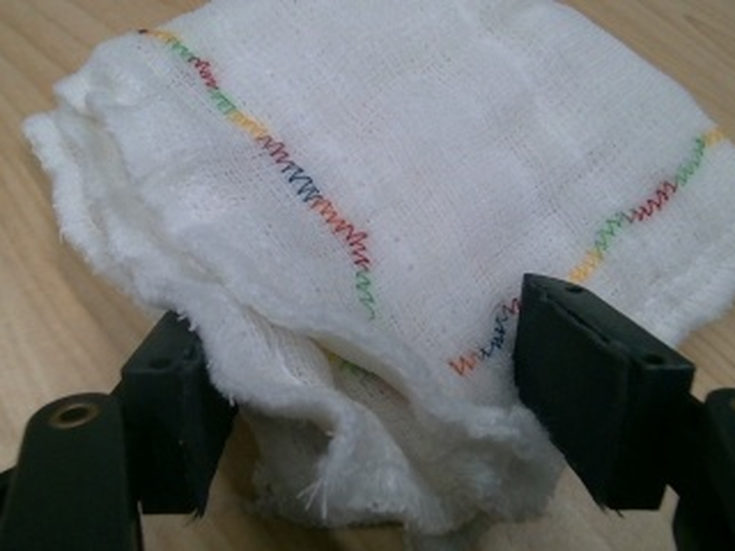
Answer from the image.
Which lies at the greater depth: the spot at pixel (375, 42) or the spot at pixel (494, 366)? the spot at pixel (375, 42)
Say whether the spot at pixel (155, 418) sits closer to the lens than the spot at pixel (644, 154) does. yep
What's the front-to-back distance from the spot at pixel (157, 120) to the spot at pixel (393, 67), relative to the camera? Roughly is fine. 2 cm
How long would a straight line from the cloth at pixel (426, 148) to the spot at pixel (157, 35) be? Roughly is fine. 6 cm
